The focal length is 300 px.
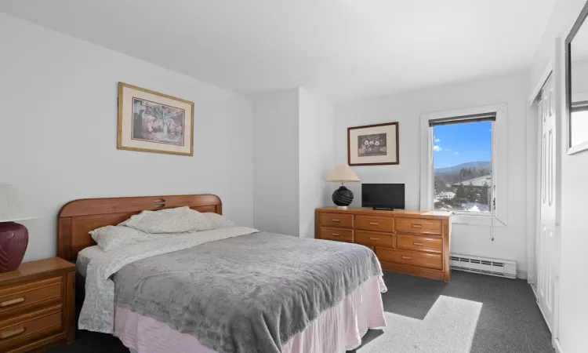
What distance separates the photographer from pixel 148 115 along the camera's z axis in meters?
3.29

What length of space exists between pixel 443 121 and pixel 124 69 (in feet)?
13.2

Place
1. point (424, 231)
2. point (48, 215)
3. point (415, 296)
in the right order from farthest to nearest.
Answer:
point (424, 231) > point (415, 296) > point (48, 215)

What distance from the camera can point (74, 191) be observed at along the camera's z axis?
2.70m

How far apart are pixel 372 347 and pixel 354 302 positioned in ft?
1.09

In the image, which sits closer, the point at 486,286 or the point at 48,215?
the point at 48,215

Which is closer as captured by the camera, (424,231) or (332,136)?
(424,231)

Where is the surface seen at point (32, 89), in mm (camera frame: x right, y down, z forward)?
(-2184, -730, 2469)

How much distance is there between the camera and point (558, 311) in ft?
6.55

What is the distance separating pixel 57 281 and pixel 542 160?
14.2 feet

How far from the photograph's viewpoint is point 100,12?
232 centimetres

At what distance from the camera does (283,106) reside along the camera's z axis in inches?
171

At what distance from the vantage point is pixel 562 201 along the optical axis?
1907 mm

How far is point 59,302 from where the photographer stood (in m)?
2.17

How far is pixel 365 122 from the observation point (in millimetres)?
4770

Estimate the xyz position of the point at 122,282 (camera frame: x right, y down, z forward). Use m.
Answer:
(-1.15, 0.71, 1.99)

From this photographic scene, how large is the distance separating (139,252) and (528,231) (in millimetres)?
4197

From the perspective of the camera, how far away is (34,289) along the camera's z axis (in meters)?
2.04

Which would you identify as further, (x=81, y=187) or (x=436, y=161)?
(x=436, y=161)

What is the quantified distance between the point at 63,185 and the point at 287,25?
95.2 inches

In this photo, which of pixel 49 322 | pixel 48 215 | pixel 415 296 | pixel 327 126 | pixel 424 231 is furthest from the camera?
pixel 327 126

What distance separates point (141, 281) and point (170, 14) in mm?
2006

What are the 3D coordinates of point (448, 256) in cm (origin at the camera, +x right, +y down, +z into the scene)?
(184, 96, 352)
